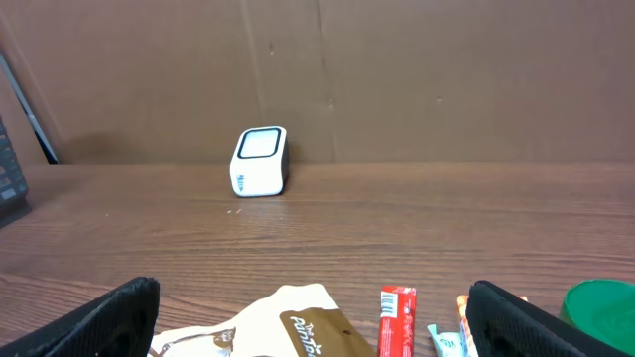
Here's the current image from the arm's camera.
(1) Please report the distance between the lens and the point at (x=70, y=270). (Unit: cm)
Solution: 43.1
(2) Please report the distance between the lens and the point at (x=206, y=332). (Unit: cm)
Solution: 29.5
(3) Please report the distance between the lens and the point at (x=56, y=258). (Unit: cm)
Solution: 46.0
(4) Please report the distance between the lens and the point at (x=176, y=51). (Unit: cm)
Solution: 64.9
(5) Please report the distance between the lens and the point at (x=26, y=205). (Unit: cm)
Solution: 60.8
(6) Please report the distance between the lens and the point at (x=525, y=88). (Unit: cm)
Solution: 50.8
